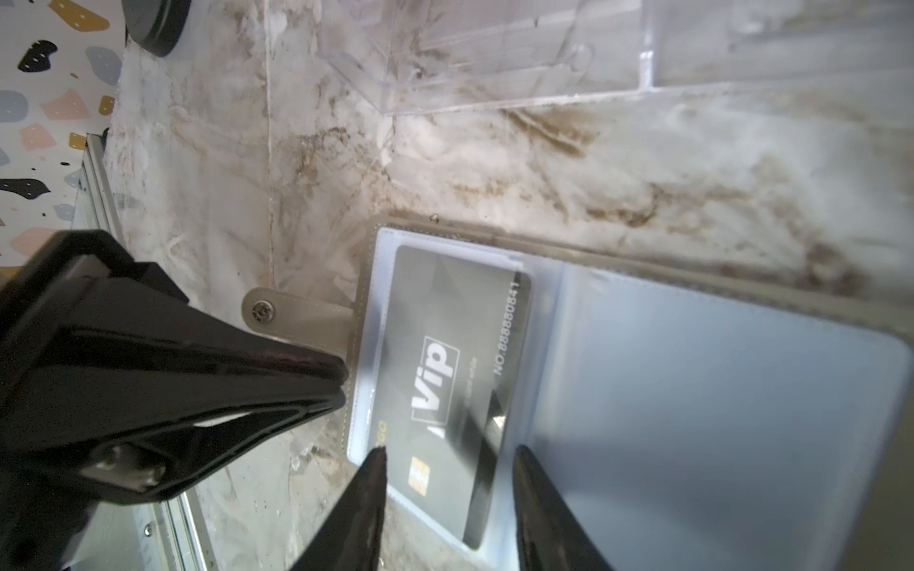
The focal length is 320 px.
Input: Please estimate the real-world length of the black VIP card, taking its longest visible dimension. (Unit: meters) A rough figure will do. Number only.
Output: 0.09
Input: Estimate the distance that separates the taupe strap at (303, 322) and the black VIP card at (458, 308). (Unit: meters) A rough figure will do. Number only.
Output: 0.07
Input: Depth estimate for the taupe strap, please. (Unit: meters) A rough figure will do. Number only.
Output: 0.14
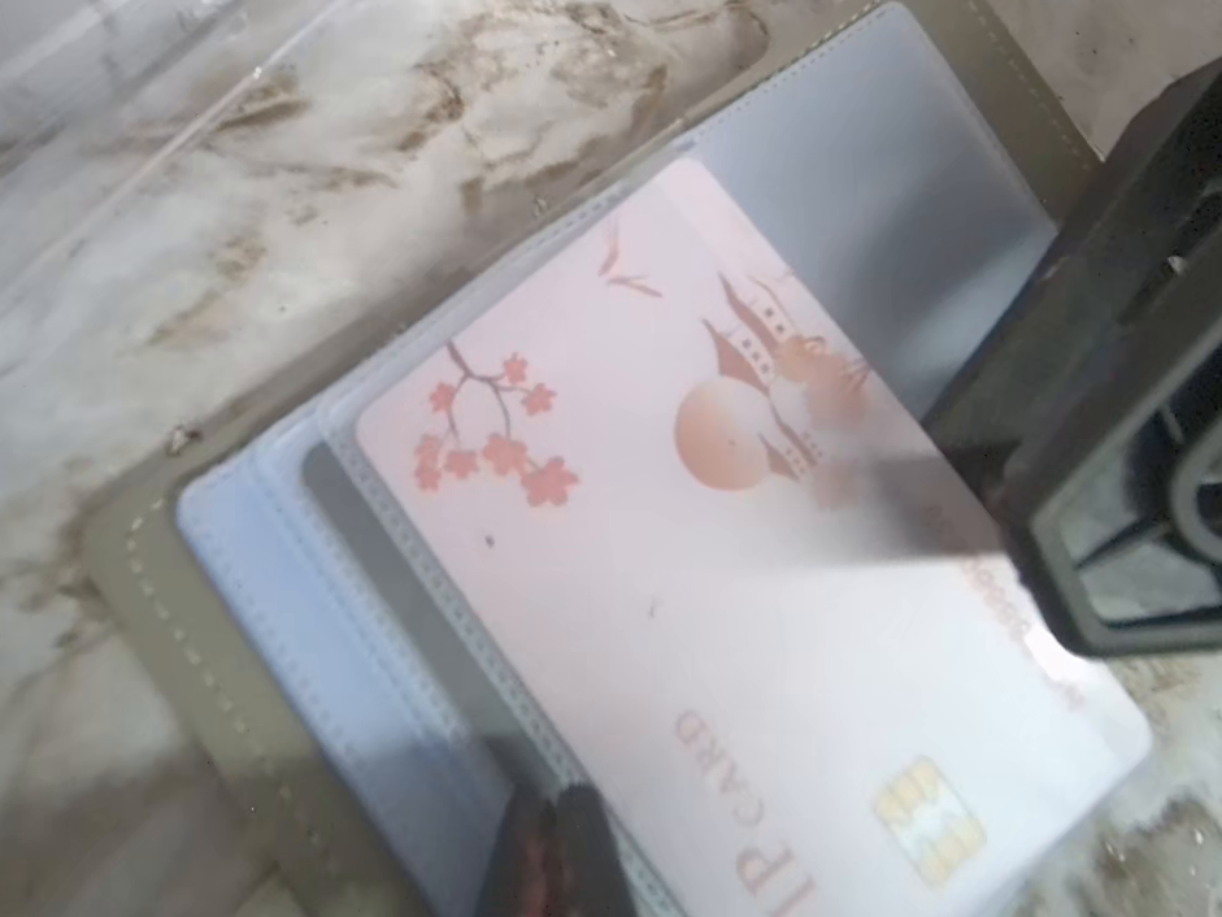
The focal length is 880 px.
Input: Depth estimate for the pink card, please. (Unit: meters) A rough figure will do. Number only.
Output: 0.10
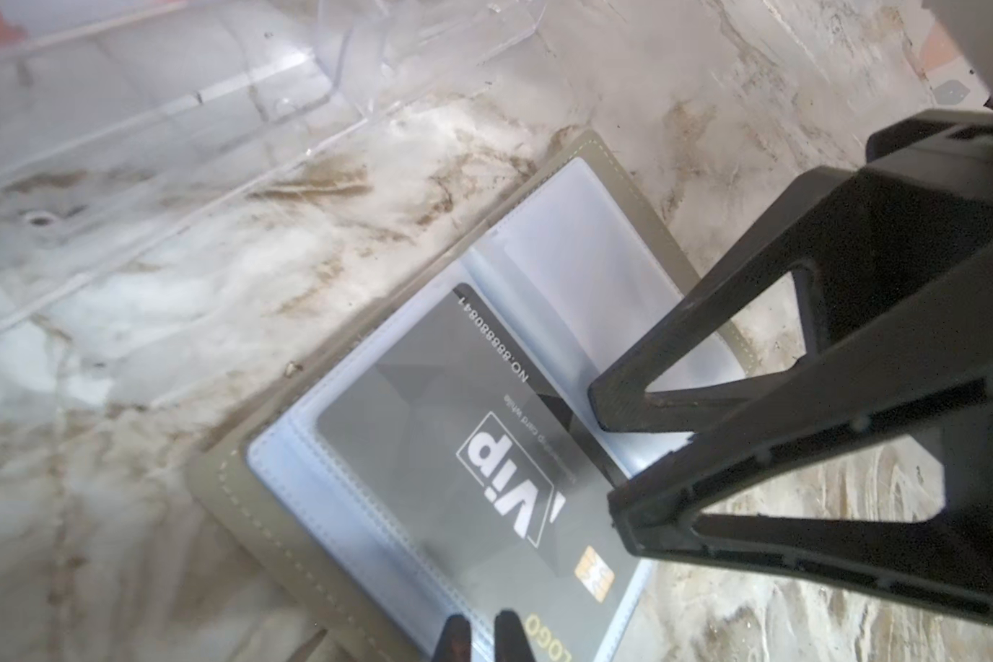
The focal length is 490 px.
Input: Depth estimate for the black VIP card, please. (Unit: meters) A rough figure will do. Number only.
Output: 0.12
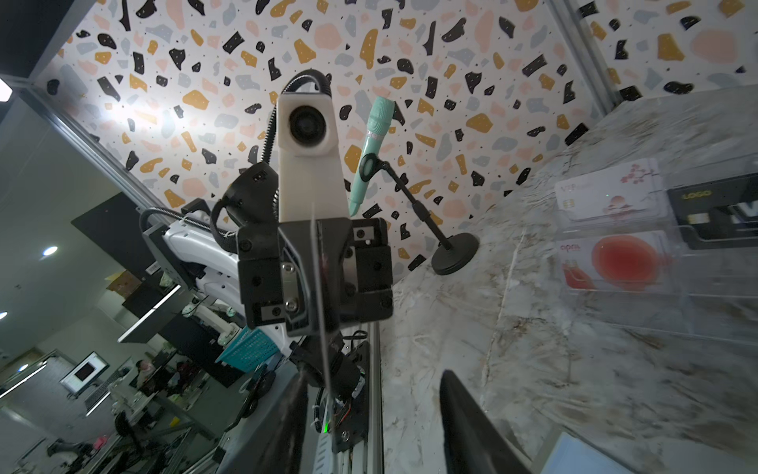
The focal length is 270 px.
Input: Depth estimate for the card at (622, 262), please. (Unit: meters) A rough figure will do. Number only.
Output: 0.27
